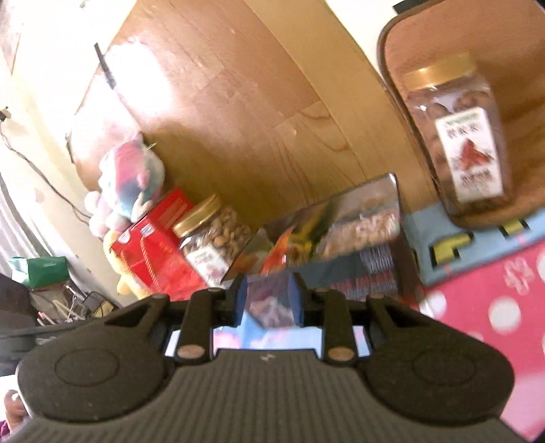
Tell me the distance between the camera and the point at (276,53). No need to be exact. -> Close to 25 cm.
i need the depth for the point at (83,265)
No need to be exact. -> It's roughly 61 cm from the lens.
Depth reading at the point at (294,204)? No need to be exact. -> The depth is 37 cm.
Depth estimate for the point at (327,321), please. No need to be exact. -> That's 7 cm.
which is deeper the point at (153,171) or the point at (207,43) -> The point at (153,171) is farther.
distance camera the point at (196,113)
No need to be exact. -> 35 cm, roughly.
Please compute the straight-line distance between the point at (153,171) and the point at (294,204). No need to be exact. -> That's roughly 24 cm.
